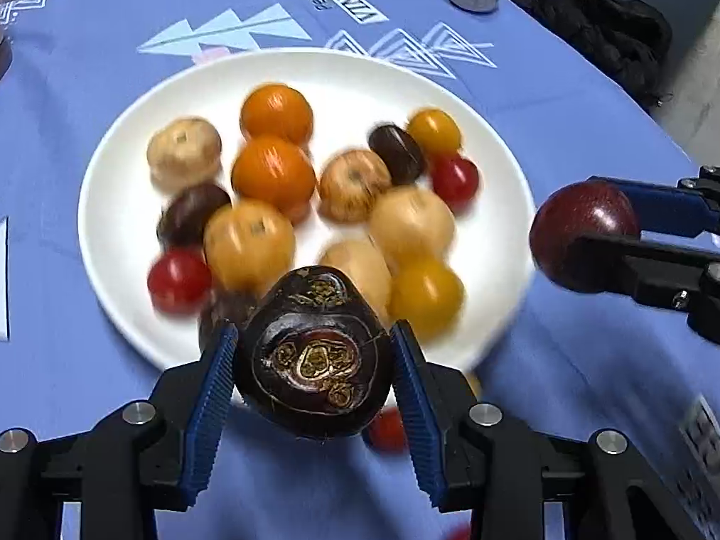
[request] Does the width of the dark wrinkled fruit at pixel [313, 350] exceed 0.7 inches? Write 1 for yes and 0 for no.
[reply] 1
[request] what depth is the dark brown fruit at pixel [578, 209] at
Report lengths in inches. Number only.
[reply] 4.7
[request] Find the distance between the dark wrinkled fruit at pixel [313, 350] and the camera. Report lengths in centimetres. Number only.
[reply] 10.7
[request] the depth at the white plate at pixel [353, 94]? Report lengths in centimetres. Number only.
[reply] 31.5
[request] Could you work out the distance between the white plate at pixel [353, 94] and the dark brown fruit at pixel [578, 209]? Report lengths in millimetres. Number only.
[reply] 222
